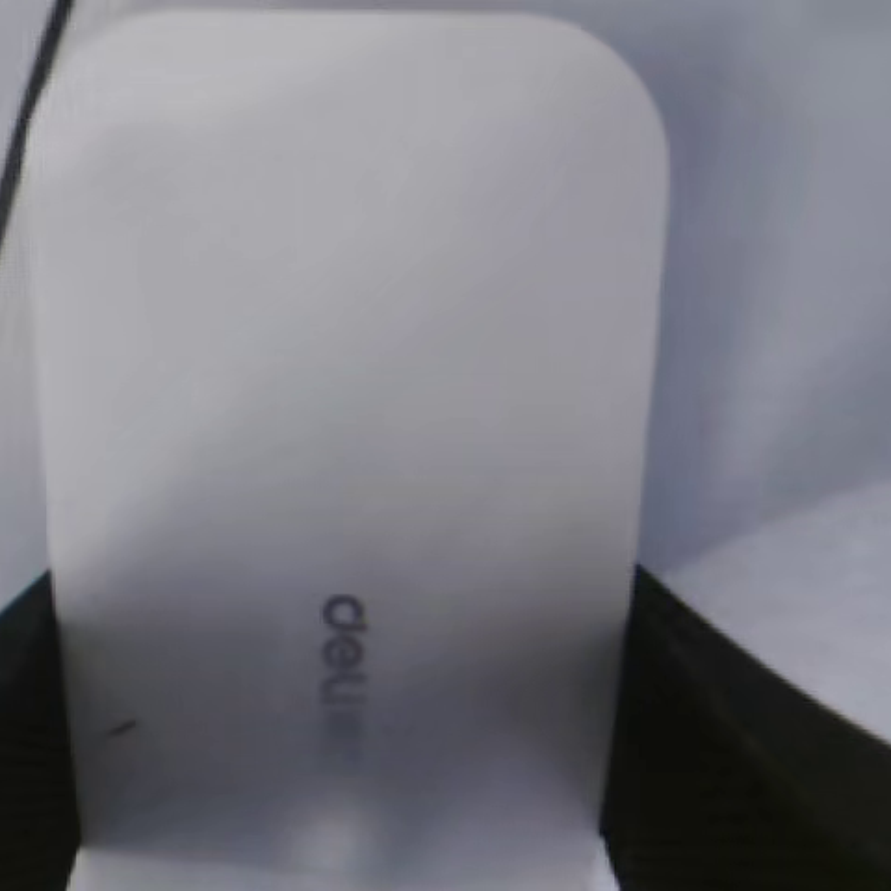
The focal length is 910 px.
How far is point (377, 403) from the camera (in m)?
0.089
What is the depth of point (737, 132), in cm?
13.0
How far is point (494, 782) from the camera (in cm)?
10.1
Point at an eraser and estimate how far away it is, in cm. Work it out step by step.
Pixel: (344, 427)
Edge pixels: (43, 450), (645, 450)
Size in the image = 645 - 43 = 602 px
Real size: about 6.0 cm
Depth = focal length * real size / size in the image = 910 * 6.0 / 602 = 9.1 cm
